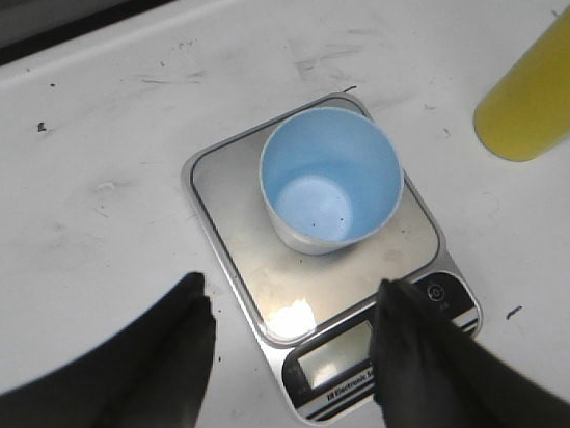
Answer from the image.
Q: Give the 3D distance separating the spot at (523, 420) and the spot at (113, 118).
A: 377 millimeters
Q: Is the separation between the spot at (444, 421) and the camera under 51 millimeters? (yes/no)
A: no
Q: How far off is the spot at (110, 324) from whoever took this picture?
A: 350 millimeters
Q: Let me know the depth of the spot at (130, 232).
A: 369 millimeters
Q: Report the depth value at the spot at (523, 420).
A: 66 millimeters
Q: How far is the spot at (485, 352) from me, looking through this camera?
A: 85 millimeters
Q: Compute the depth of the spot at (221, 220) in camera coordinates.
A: 335 millimeters
